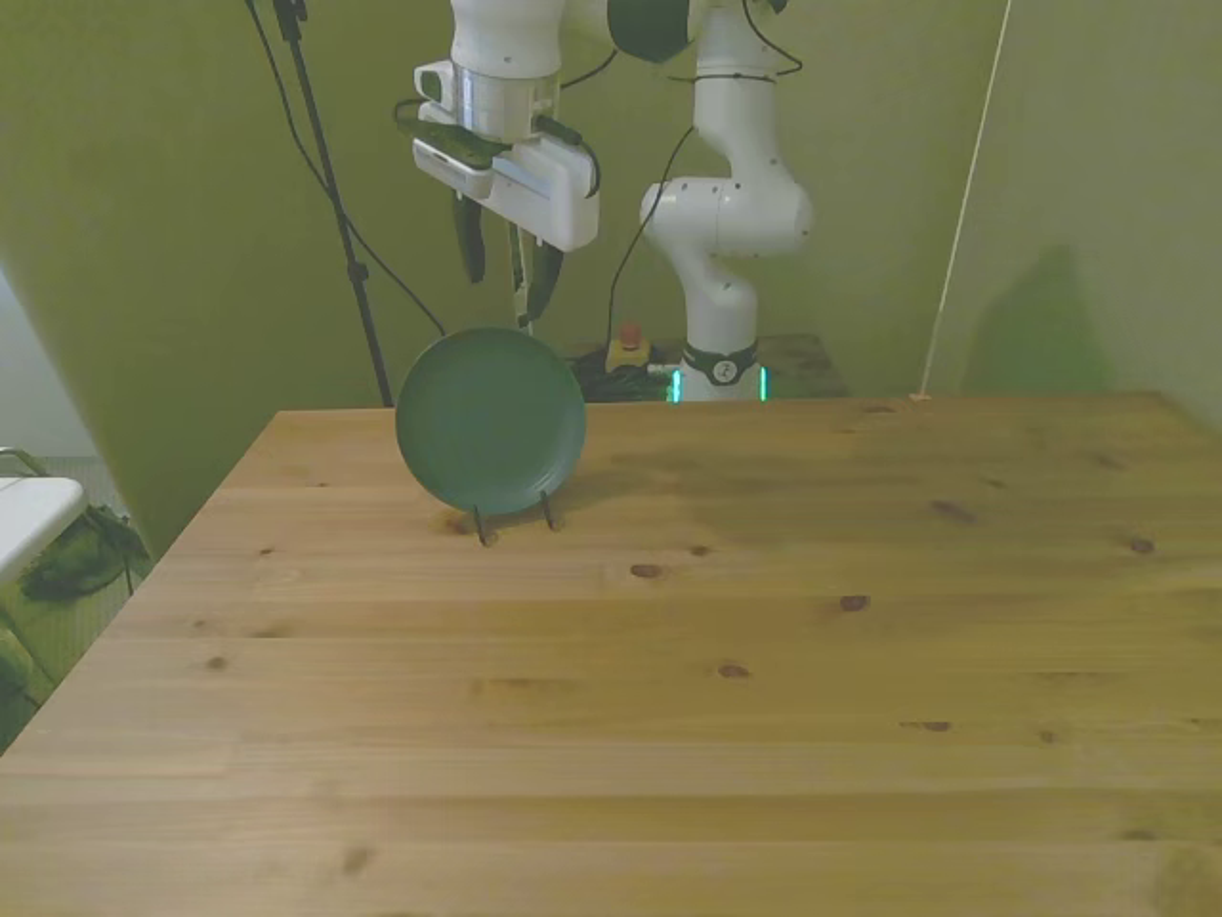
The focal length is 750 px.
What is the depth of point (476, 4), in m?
0.532
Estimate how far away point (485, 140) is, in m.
0.614
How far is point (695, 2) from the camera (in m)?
0.578
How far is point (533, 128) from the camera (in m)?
0.600
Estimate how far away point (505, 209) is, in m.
0.657
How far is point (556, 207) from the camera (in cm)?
61.2
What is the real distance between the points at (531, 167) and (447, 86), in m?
0.090
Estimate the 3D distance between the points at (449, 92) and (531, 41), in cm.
8.4
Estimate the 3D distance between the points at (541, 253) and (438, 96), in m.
0.150
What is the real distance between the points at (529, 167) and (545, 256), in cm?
8.5
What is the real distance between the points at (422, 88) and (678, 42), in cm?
21.7
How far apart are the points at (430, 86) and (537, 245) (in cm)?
15.3
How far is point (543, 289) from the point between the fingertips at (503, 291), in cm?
6.0
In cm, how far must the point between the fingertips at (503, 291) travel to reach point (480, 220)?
7.0
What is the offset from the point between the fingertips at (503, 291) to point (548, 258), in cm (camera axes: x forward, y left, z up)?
-7.0, -5.2, 1.4
